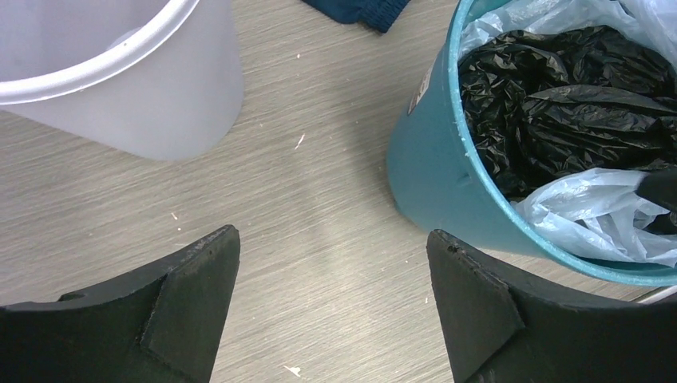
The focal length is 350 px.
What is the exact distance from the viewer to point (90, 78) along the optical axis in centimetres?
18.6

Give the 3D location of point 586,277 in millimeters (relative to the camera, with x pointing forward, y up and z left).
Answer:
(490, -120, -356)

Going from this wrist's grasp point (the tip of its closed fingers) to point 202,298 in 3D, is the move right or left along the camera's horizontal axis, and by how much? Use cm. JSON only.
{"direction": "left", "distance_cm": 4.1}

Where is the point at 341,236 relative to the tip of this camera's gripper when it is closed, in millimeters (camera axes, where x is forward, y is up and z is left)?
(308, -39, -6)

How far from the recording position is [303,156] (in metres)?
0.465

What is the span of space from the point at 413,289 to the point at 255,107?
32.4 cm

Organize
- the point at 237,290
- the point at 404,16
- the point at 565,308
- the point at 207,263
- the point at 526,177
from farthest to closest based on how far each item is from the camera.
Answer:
the point at 404,16 → the point at 237,290 → the point at 526,177 → the point at 207,263 → the point at 565,308

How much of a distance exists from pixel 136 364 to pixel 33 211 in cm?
47.7

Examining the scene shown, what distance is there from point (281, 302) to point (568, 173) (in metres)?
0.344

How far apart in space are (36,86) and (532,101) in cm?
30.7

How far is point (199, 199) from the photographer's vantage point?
442 mm

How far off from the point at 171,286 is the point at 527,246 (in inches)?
7.88

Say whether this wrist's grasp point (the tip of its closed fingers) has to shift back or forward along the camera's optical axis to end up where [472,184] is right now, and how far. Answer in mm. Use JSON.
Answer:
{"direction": "forward", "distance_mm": 63}

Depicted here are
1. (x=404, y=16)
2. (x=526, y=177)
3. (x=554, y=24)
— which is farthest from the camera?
(x=404, y=16)

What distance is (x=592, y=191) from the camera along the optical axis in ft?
0.695

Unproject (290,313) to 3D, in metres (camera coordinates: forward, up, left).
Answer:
(0.438, -0.152, 0.060)

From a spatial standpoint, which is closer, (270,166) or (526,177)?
(526,177)

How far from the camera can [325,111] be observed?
0.476 m

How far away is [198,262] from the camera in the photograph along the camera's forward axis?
0.106 metres

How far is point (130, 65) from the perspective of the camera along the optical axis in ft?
0.636

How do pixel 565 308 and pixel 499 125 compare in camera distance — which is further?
pixel 499 125

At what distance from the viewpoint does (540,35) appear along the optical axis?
0.277 meters

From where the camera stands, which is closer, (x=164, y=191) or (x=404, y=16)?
(x=164, y=191)

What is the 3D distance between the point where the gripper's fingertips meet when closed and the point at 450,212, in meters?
0.162

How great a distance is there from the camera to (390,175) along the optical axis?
0.426 metres

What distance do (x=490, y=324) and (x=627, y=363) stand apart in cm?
3.8

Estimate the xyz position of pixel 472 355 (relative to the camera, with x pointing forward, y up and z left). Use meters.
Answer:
(0.101, -0.048, -0.039)
